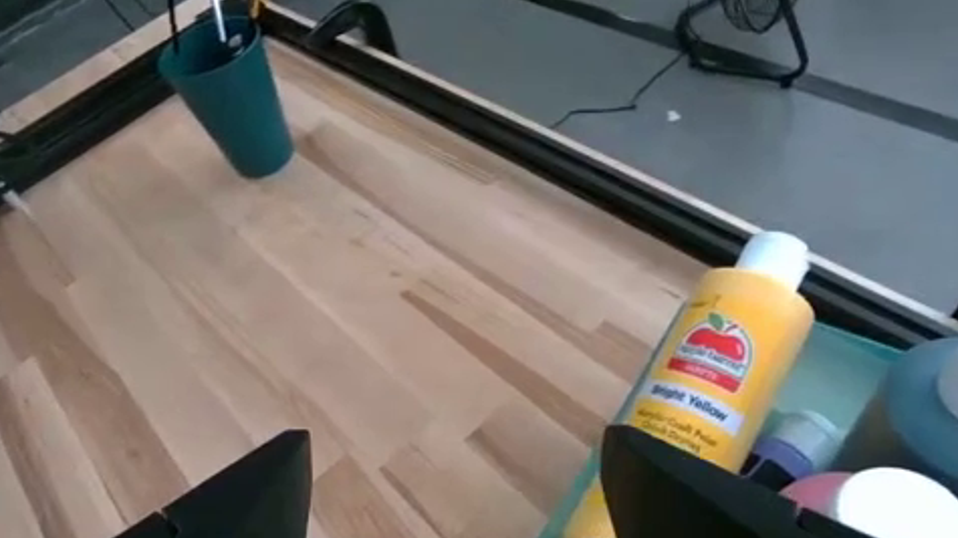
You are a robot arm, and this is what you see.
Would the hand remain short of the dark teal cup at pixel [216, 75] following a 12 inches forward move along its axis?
yes
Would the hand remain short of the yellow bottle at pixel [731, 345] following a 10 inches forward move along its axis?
no
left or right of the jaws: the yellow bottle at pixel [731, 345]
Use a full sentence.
The lateral correction needed for the yellow bottle at pixel [731, 345] is to the right.
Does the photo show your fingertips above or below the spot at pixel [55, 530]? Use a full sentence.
The fingertips appear above the spot at pixel [55, 530] in the photo.
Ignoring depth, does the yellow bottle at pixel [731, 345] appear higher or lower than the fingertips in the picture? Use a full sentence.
In the picture, the yellow bottle at pixel [731, 345] appears higher than the fingertips.
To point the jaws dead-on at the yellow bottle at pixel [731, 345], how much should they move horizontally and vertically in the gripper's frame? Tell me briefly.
You'd move 4.7 inches right and 1.6 inches down.
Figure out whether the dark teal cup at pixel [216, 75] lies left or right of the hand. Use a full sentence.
With respect to the fingers, the dark teal cup at pixel [216, 75] is located on the left.
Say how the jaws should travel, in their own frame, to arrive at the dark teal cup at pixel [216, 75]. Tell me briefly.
Move 5.8 inches left, 2.7 inches up and 16.2 inches forward.
